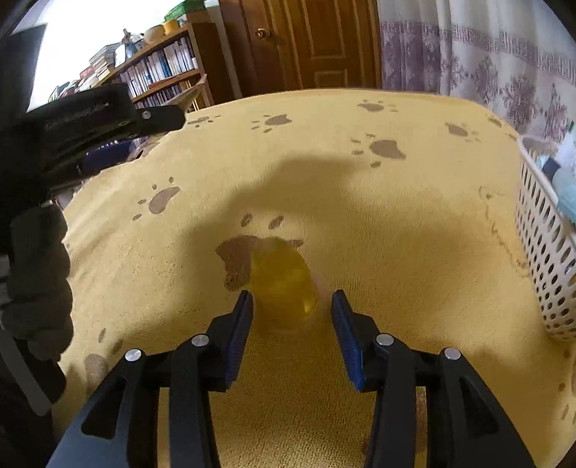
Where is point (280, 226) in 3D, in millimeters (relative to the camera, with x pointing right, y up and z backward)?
(-6, 6, -172)

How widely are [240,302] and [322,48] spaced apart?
128.7 cm

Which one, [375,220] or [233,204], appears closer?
[375,220]

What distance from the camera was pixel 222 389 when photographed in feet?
0.21

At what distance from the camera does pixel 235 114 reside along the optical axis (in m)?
0.36

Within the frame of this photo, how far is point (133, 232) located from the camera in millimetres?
203

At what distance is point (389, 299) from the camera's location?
0.12 meters

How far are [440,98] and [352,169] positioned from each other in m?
0.32

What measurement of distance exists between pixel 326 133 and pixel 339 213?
137 mm

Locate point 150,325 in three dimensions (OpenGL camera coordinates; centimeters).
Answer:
(-9.7, -6.4, -13.2)

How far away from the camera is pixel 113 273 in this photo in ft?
0.56

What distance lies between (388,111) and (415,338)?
31.6cm

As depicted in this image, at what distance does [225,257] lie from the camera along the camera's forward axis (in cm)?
16.1

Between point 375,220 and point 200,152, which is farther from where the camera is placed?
point 200,152

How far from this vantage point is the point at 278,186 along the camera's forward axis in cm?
20.4

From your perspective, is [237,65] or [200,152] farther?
[237,65]

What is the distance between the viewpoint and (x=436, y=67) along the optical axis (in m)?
0.53

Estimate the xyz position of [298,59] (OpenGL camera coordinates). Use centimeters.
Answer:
(5.3, 92.9, -97.0)

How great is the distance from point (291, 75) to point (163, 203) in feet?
3.88

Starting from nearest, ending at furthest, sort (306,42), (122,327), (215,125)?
(122,327)
(215,125)
(306,42)

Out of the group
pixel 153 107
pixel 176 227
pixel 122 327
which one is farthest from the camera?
pixel 176 227

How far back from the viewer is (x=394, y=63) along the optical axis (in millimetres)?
661

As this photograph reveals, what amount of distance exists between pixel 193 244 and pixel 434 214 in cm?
19.3
